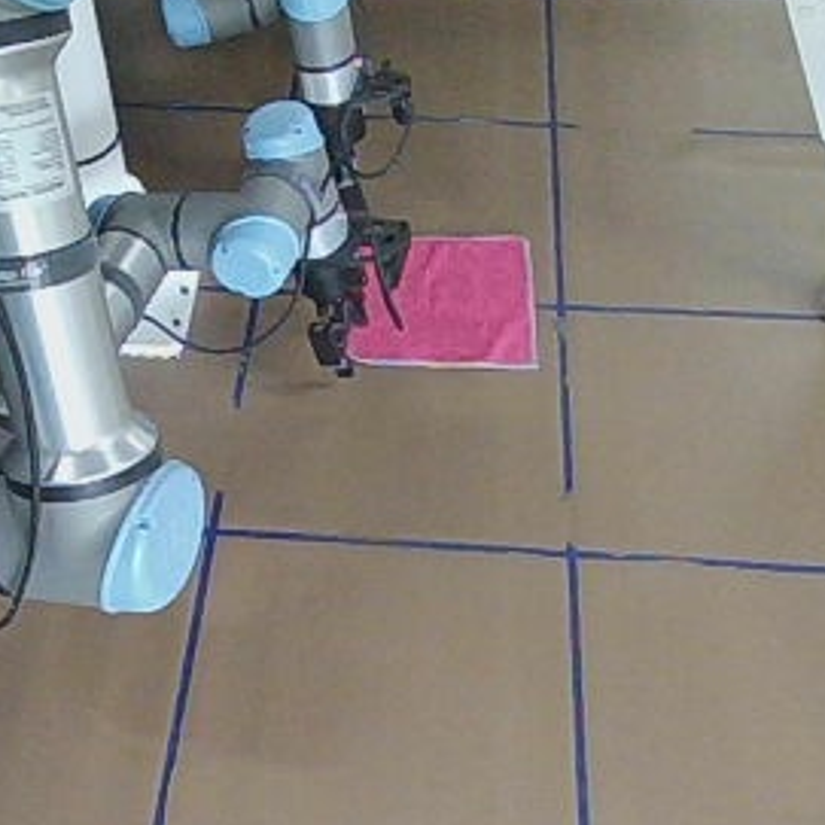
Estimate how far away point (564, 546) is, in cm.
124.2
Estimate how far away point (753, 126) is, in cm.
169.2
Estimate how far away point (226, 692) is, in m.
1.135
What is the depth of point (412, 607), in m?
1.196
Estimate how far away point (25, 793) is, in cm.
107.1
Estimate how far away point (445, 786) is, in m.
1.078
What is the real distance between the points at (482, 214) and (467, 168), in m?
0.107
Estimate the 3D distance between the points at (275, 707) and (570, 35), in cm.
132.2
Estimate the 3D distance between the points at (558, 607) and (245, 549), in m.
0.348
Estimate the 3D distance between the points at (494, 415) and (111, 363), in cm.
66.5
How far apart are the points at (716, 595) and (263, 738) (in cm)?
50.9
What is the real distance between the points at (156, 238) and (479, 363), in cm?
46.6
